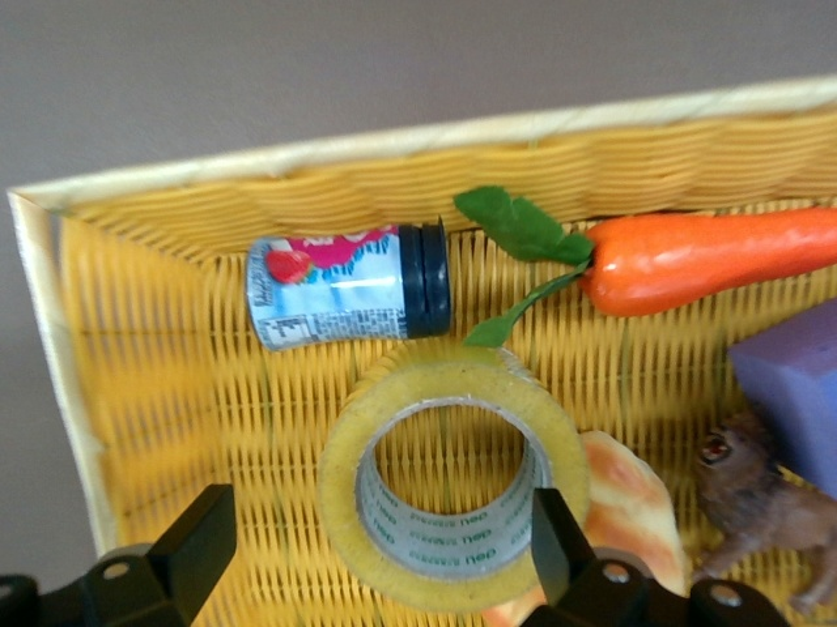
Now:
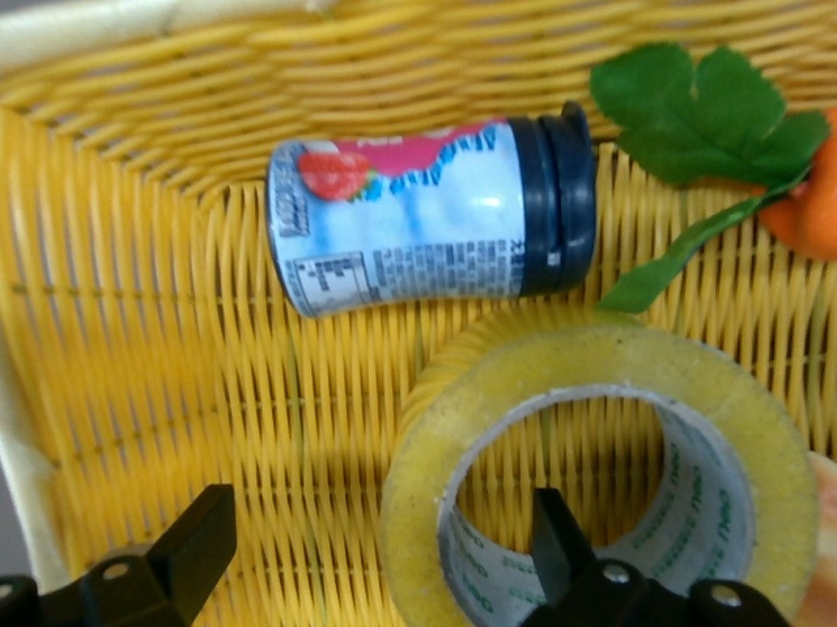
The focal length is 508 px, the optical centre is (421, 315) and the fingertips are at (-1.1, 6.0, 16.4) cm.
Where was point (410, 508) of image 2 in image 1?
[336, 473]
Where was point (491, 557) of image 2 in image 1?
[401, 512]
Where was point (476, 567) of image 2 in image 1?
[388, 517]
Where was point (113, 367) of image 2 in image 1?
[141, 382]
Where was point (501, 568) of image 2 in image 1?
[408, 520]
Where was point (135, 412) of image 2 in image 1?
[155, 411]
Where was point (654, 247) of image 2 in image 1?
[513, 300]
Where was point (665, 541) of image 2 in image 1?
[517, 500]
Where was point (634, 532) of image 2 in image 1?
[503, 496]
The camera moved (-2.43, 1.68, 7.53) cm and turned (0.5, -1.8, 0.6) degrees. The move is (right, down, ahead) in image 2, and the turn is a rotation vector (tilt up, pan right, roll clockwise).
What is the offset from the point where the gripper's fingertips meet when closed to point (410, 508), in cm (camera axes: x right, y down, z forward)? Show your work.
Match in image 1: (336, 473)
Lens distortion: small
With the camera's turn undone = (336, 473) rotated by (-0.5, 1.8, -0.6) degrees = (354, 478)
Disparity in x = 354 - 410 = -56 px
Pixels from centre = 354 - 421 = -67 px
Depth = (focal length × move right - pixels from centre × move ahead) / disparity = (508 × (-2.43) - (-67) × 7.53) / (-56) = (-1234.44 - (-504.51)) / (-56) = -729.93 / (-56) = 13.0 cm
Right of the camera = (x - centre x) × depth / focal length = (410 - 421) × 13.0 / 508 = -0.3 cm
Down from the camera = (y - centre y) × depth / focal length = (508 - 315) × 13.0 / 508 = 4.9 cm
From the fingertips = (right, down, depth) - fingertips = (-0.3, 4.9, 13.0) - (-1.1, 6.0, 16.4) = (0.8, -1.1, -3.4) cm
Between the fingers? maybe
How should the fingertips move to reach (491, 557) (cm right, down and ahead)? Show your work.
Match in image 1: (401, 512)
Lens distortion: small
With the camera's turn undone = (401, 512) rotated by (-0.5, 1.8, -0.6) degrees = (419, 517)
Disparity in x = 419 - 491 = -72 px
Pixels from centre = 419 - 421 = -2 px
Depth = (focal length × move right - pixels from centre × move ahead) / disparity = (508 × (-2.43) - (-2) × 7.53) / (-72) = (-1234.44 - (-15.06)) / (-72) = -1219.38 / (-72) = 16.9 cm
Right of the camera = (x - centre x) × depth / focal length = (491 - 421) × 16.9 / 508 = 2.3 cm
Down from the camera = (y - centre y) × depth / focal length = (557 - 315) × 16.9 / 508 = 8.1 cm
From the fingertips = (right, down, depth) - fingertips = (2.3, 8.1, 16.9) - (-1.1, 6.0, 16.4) = (3.4, 2.1, 0.5) cm
Between the fingers? no
